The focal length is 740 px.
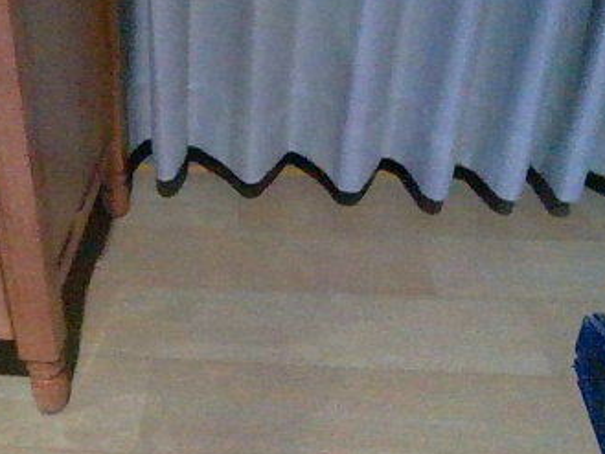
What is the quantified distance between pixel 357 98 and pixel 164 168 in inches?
11.62

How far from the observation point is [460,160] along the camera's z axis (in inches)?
44.38

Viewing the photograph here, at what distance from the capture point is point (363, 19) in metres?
0.955

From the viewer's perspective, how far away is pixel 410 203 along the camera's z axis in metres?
1.130

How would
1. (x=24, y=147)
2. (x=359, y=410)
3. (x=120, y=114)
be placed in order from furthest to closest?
(x=120, y=114) → (x=359, y=410) → (x=24, y=147)

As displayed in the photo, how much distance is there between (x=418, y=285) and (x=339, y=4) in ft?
1.247

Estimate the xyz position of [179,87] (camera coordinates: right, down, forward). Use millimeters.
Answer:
(-170, -193, 988)

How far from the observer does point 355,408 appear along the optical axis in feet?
2.602

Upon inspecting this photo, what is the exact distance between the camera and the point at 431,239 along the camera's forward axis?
105.2cm

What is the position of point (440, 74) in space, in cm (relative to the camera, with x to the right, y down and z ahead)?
(18.5, -20.8, 101.2)

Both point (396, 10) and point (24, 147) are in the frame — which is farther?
point (396, 10)

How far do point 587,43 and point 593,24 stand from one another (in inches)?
1.05

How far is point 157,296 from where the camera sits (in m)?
0.909

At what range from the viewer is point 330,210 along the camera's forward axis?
109.7cm

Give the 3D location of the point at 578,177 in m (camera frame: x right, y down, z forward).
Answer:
(0.384, -0.072, 1.078)

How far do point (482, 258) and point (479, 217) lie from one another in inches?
3.90

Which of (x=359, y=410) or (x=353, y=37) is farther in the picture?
(x=353, y=37)

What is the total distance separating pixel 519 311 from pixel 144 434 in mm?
480

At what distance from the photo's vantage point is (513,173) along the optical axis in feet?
3.533

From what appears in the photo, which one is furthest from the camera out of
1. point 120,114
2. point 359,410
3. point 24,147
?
point 120,114

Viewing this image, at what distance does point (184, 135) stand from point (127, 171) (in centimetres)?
13.5

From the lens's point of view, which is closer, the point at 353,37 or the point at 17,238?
the point at 17,238

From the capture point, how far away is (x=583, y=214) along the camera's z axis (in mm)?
1131
